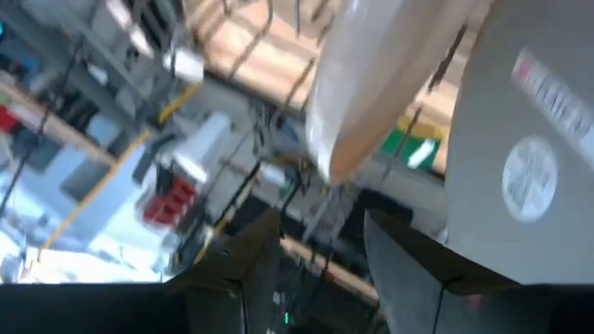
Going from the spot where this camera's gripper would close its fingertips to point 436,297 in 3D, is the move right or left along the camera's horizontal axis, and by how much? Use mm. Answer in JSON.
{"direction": "right", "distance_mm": 19}

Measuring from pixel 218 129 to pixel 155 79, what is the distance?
2.941ft

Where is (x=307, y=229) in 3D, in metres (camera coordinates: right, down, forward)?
(0.074, 0.527, 2.648)

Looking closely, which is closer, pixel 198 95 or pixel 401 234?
pixel 401 234

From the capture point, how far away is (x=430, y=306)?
67 mm

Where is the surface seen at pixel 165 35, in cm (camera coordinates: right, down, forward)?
(-23.6, -23.7, 52.7)

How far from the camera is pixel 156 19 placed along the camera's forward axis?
0.500m

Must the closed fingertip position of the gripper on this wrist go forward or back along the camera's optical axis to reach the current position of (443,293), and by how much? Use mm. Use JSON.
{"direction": "back", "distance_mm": 48}

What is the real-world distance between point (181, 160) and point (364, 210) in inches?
68.22

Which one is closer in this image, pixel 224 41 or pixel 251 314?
pixel 251 314

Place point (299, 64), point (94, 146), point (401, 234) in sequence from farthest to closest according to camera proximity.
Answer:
point (94, 146)
point (299, 64)
point (401, 234)

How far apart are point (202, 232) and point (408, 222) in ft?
5.779

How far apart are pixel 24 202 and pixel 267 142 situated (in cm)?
321.2

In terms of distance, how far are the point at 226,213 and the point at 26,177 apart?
8.364 ft

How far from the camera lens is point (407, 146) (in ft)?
1.302

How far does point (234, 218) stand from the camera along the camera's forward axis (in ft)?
9.619

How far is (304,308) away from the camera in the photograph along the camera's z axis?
2218mm

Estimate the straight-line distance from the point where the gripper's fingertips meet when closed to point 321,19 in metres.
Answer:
0.285

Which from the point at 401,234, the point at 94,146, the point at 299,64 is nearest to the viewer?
the point at 401,234

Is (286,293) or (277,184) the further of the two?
(277,184)

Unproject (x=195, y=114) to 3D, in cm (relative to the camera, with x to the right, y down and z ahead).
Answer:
(-117.0, -62.2, 338.1)

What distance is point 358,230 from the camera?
95.93 inches

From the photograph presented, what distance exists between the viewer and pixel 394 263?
8.4 centimetres

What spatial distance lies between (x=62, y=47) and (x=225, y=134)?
1.511 m

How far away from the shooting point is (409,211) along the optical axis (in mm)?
2470

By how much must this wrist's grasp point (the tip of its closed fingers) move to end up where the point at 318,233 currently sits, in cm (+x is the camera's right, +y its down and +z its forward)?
(16.2, 53.9, 253.3)

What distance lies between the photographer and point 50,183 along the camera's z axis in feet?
11.685
